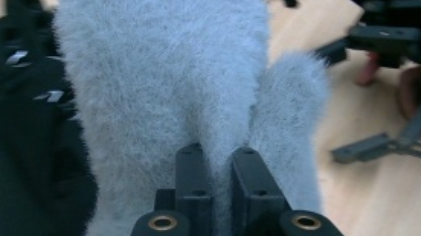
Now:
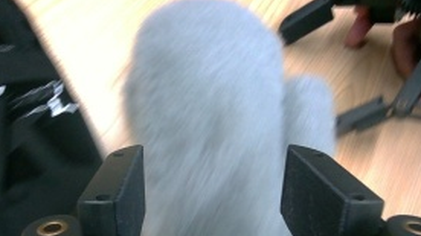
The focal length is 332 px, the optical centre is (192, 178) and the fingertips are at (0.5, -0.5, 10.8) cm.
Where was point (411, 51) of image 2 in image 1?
[414, 94]
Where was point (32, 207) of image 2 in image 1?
[76, 202]
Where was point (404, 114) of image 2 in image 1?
[404, 149]
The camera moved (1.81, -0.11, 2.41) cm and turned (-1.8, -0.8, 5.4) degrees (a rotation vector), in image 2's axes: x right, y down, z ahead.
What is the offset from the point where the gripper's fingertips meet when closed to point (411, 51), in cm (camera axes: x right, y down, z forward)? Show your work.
In image 1: (414, 94)
Lens distortion: small
Without the rotation = (414, 94) rotated by (1.8, 0.8, -5.4) degrees = (413, 61)
Disparity in y = 61 - 51 = 10 px
Pixels from centre = 61 - 178 = -117 px
Depth = (focal length * move down - pixels from centre * move ahead) / disparity = (332 * (-0.11) - (-117) * 2.41) / 10 = (-36.52 - (-281.97)) / 10 = 245.45 / 10 = 24.5 cm
Right of the camera ≈ 16.3 cm
Down from the camera ≈ -9.6 cm
From the fingertips = (right, down, depth) - fingertips = (16.3, -9.6, 24.5) - (0.5, -0.5, 10.8) = (15.8, -9.1, 13.7) cm
Would the fingertips close on that exact spot? no
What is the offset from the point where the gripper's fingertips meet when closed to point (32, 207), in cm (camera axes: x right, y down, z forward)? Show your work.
In image 1: (76, 202)
Lens distortion: small
Without the rotation = (76, 202) rotated by (1.8, 0.8, -5.4) degrees = (84, 202)
Disparity in x = 84 - 32 = 52 px
Pixels from centre = 84 - 192 = -108 px
Depth = (focal length * move right - pixels from centre * move ahead) / disparity = (332 * 1.81 - (-108) * 2.41) / 52 = (600.92 - (-260.28)) / 52 = 861.2 / 52 = 16.6 cm
Right of the camera = (x - centre x) * depth / focal length = (32 - 192) * 16.6 / 332 = -8.0 cm
Down from the camera = (y - centre y) * depth / focal length = (207 - 178) * 16.6 / 332 = 1.5 cm
From the fingertips = (right, down, depth) - fingertips = (-8.0, 1.5, 16.6) - (0.5, -0.5, 10.8) = (-8.5, 2.0, 5.8) cm
Would the fingertips close on that exact spot? no
